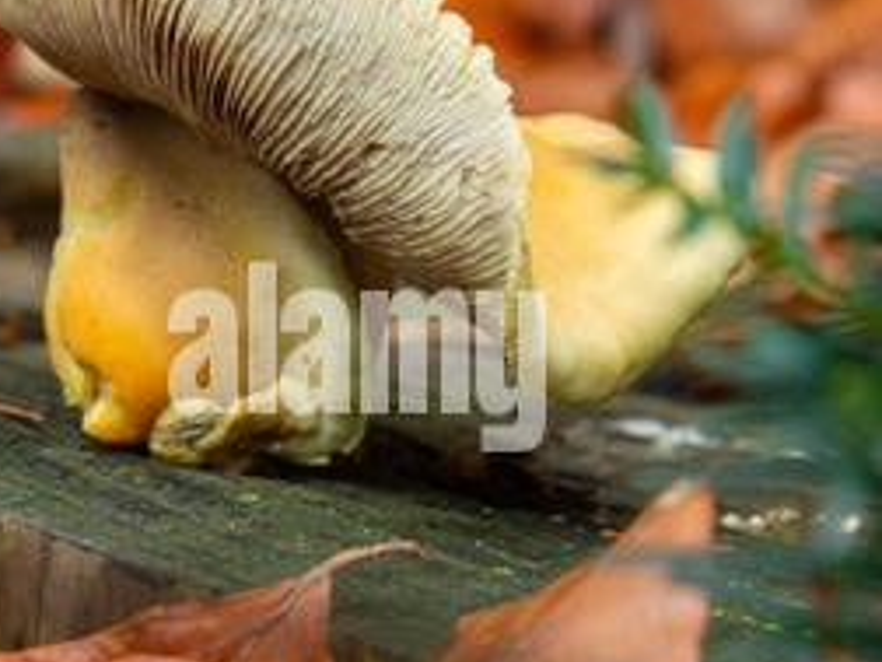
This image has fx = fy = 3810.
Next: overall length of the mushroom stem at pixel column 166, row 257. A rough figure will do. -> About 4 cm.
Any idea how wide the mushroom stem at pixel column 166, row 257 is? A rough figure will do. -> About 3 cm.
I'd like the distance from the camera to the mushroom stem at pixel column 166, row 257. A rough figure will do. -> About 40 cm.
